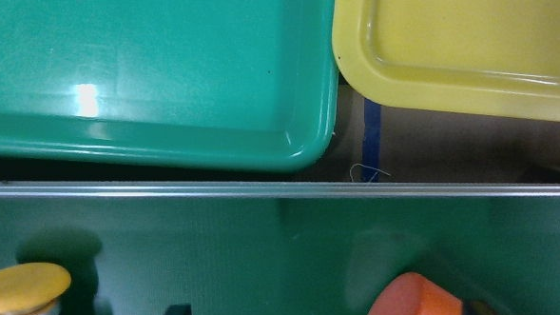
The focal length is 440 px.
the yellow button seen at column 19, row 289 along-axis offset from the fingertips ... 2.7 cm.
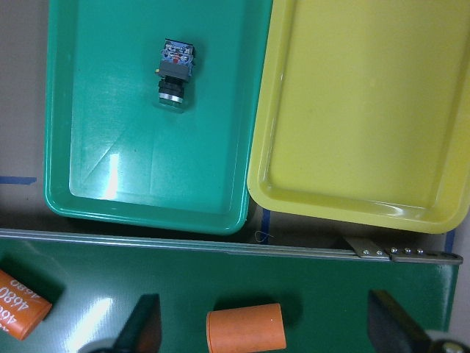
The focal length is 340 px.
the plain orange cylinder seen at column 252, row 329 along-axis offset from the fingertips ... 18.7 cm.
